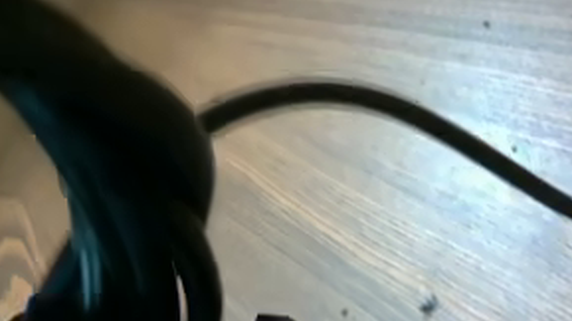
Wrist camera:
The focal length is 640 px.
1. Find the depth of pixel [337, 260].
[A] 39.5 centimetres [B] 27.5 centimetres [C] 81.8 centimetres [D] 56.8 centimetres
A
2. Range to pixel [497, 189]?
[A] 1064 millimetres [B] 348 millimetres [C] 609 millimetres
B
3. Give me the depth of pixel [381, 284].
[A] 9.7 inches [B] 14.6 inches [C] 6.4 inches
B
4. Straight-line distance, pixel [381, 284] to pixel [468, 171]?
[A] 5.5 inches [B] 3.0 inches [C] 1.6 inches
B
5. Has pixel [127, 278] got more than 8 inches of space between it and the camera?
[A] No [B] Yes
A
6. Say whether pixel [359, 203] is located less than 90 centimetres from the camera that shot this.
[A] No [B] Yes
B
